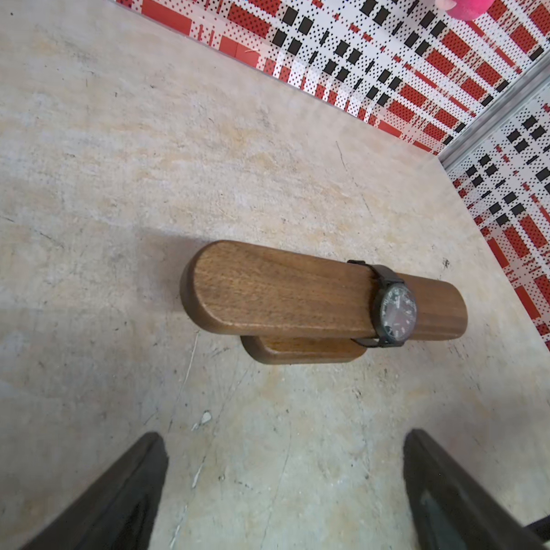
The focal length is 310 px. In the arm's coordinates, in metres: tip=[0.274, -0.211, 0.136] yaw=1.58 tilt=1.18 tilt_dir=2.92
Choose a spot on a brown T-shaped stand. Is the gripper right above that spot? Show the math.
Brown T-shaped stand: at (277, 294)
Going straight down, the gripper lands at: (176, 483)
Gap right in the image ≈ 0.019 m
Gap up in the image ≈ 0.081 m
Image right, in the arm's axes = (cos(yaw), sin(yaw)) = (cos(1.58), sin(1.58)) = (-0.009, 1.000)
Image up, in the arm's axes = (-sin(yaw), cos(yaw)) = (-1.000, -0.009)
Move = gap right * image right + gap up * image up = 0.019 * (-0.009, 1.000) + 0.081 * (-1.000, -0.009) = (-0.081, 0.018) m
Target = tip + move = (0.274, -0.211) + (-0.081, 0.018) = (0.193, -0.193) m
Distance to move = sqrt((-0.081)^2 + 0.018^2) = 0.083 m
Lined up (within 0.02 m)? 0.083 >= 0.02, so no
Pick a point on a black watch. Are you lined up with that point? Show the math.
Black watch: at (396, 310)
Going straight down, the gripper lands at: (176, 483)
Gap right in the image ≈ 0.113 m
Gap up in the image ≈ 0.096 m
Image right, in the arm's axes = (cos(yaw), sin(yaw)) = (cos(1.58), sin(1.58)) = (-0.009, 1.000)
Image up, in the arm's axes = (-sin(yaw), cos(yaw)) = (-1.000, -0.009)
Move = gap right * image right + gap up * image up = 0.113 * (-0.009, 1.000) + 0.096 * (-1.000, -0.009) = (-0.097, 0.112) m
Target = tip + move = (0.274, -0.211) + (-0.097, 0.112) = (0.177, -0.099) m
Distance to move = sqrt((-0.097)^2 + 0.112^2) = 0.148 m
Lined up (within 0.02 m)? 0.148 >= 0.02, so no
